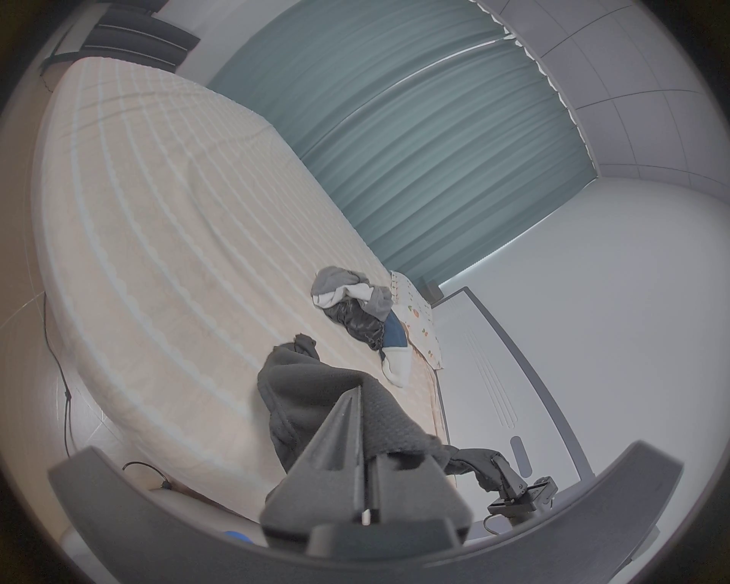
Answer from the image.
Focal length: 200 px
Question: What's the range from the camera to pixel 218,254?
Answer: 32.2 cm.

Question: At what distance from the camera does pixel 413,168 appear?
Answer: 144.8 cm.

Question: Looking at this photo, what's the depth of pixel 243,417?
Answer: 21.6 cm.

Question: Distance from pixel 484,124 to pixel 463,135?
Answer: 23.7 cm.

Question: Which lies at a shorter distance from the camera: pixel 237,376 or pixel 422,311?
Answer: Pixel 237,376.

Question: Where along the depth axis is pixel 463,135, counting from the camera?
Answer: 126.1 cm.

